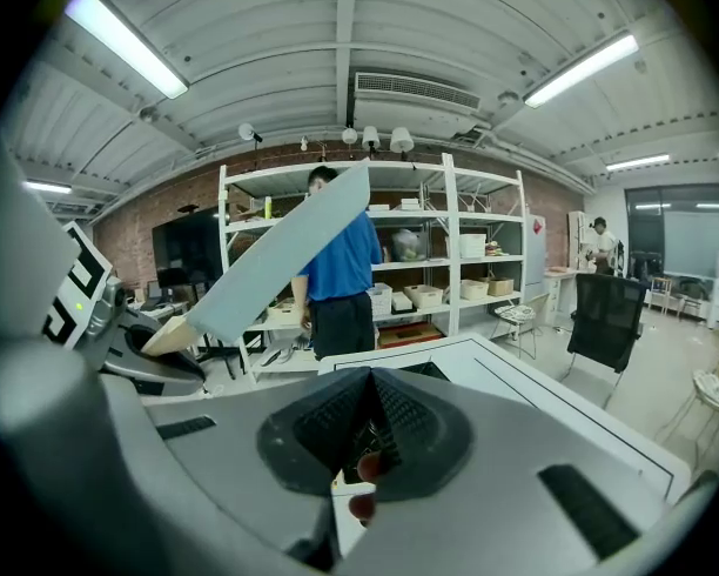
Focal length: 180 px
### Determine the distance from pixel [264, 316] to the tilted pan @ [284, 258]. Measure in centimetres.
169.5

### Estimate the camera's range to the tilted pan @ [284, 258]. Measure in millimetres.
116

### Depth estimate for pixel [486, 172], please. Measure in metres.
1.928

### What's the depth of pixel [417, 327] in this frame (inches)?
76.4

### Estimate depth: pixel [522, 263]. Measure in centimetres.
154.9

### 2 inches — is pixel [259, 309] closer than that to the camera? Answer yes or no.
No

